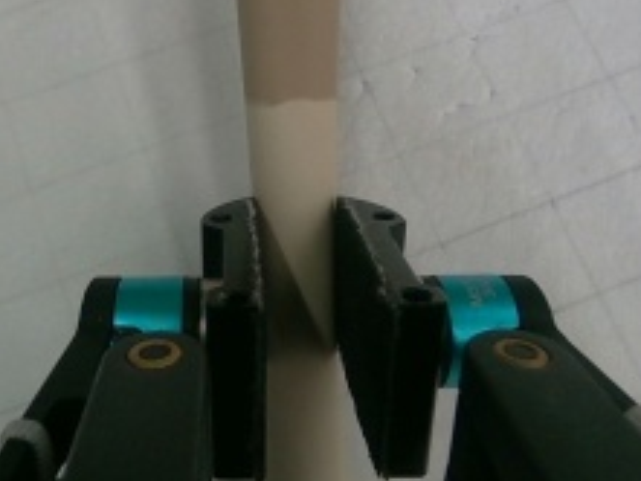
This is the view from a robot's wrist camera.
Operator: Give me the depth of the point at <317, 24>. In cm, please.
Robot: 9.6
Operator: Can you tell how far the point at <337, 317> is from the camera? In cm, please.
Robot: 9.6
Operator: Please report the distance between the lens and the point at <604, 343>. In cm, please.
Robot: 12.6
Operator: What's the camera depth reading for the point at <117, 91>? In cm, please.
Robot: 12.4
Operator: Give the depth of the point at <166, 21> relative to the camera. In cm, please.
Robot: 12.9
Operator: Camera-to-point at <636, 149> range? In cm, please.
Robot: 13.6
